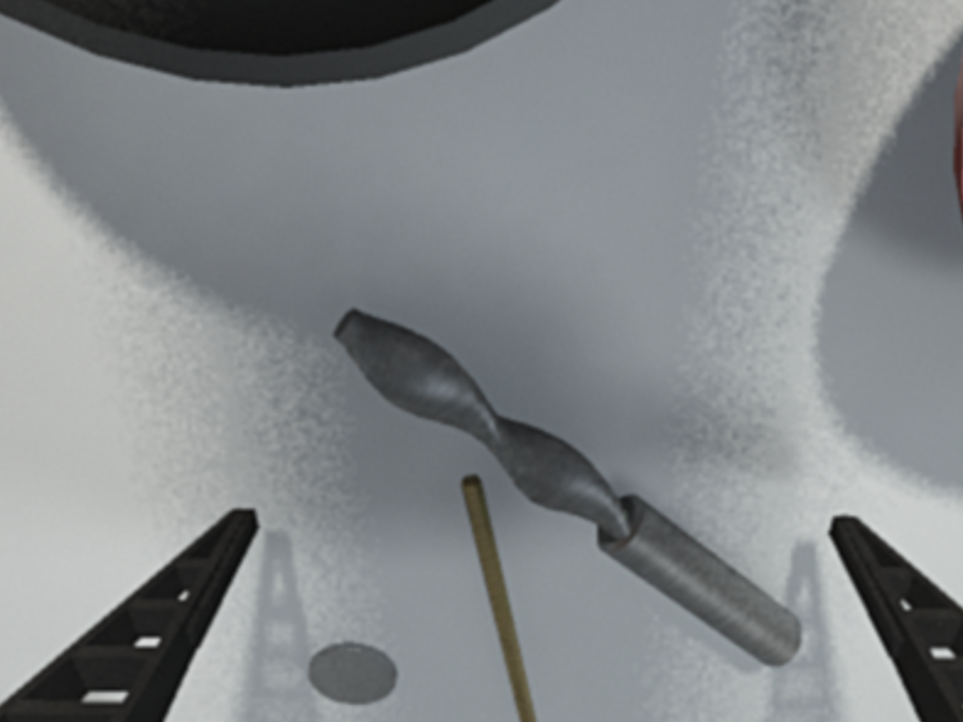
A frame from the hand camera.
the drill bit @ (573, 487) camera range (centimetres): 12.8
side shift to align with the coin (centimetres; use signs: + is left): 4.5
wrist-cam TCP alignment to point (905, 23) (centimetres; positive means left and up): (-5.1, 8.4)
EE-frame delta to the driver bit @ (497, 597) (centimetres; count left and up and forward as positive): (1.0, -3.0, 0.7)
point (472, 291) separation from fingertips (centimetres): 4.5
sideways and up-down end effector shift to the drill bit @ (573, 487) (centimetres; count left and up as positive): (-0.6, 0.6)
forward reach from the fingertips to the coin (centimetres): 0.8
